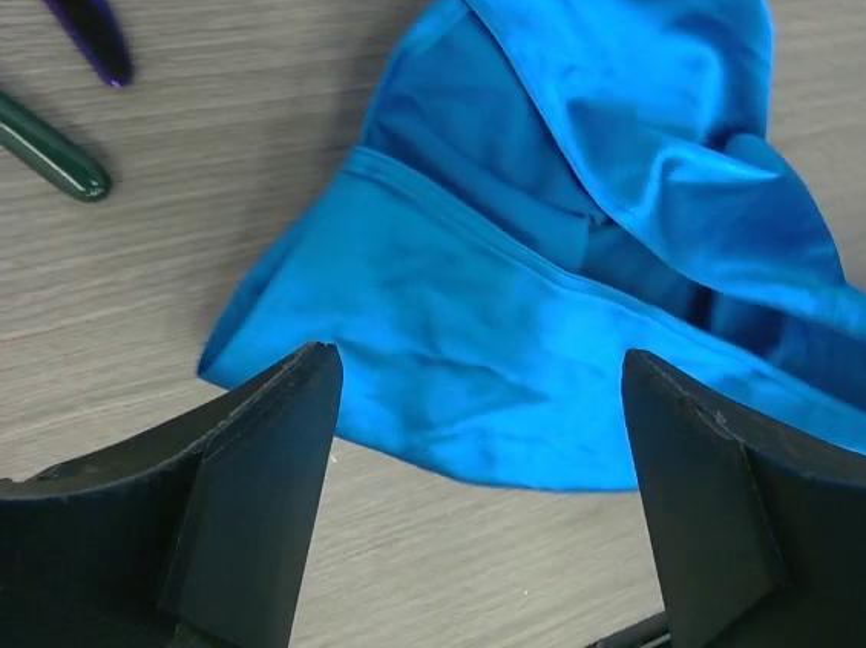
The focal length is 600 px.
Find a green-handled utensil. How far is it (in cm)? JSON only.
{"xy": [28, 135], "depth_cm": 19.2}
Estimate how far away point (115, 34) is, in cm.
20.0
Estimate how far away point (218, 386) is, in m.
0.229
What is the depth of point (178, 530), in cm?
7.3
